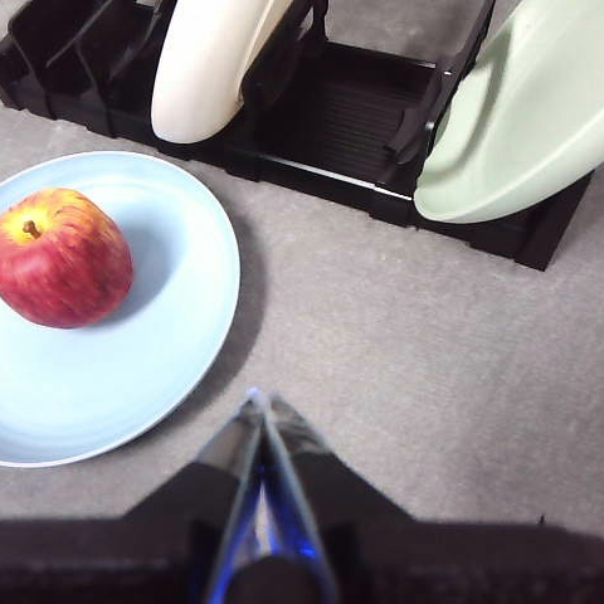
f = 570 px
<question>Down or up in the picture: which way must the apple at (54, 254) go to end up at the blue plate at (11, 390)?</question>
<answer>Down.</answer>
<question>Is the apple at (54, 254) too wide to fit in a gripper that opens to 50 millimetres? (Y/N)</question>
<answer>Y.</answer>
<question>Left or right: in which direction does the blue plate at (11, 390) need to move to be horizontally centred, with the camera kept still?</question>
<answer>Right.</answer>
